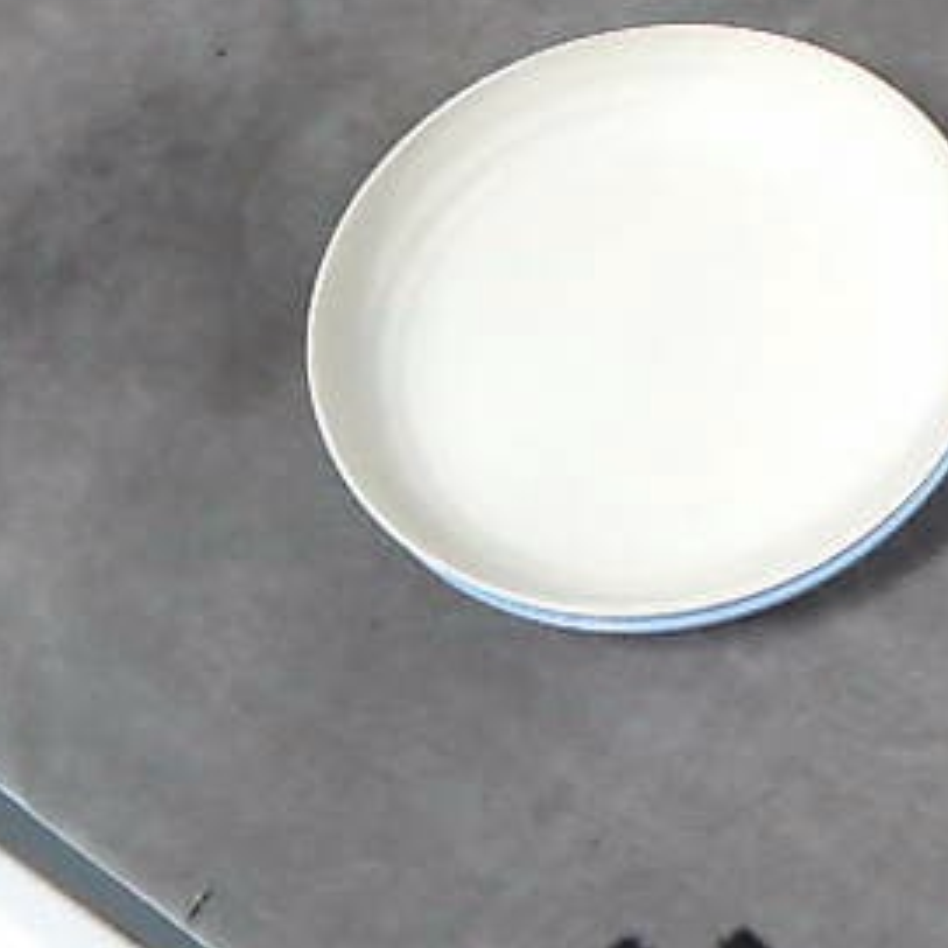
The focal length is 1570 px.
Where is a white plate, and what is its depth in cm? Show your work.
Position in the image: (662, 302)
Opposite edges: (373, 516), (941, 138)
Apparent span = sqrt((941 - 373)**2 + (516 - 138)**2) = 682 px
Physical span ~ 19.9 cm
Distance = focal length * physical span / apparent span = 1570 * 19.9 / 682 = 45.8 cm
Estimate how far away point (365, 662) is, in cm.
46.3
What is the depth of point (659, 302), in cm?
48.3
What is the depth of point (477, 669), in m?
0.45
